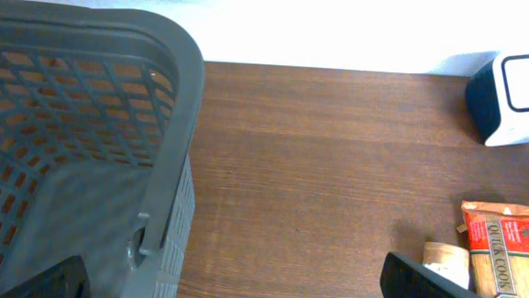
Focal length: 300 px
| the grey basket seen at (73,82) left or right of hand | Left. |
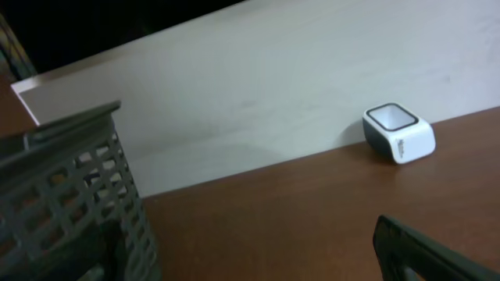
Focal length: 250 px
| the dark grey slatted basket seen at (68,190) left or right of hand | Left. |
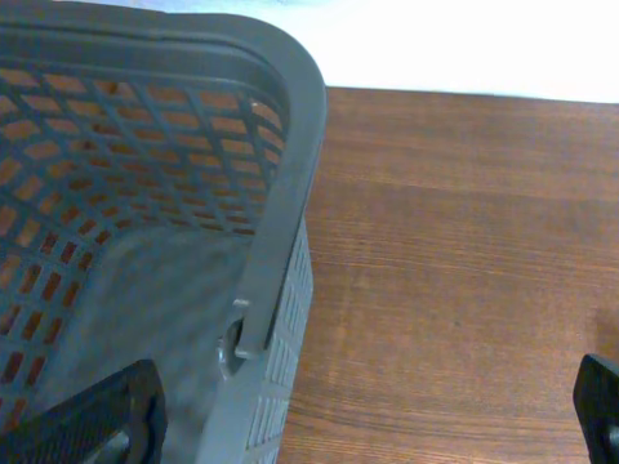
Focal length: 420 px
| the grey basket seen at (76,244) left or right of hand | Left. |
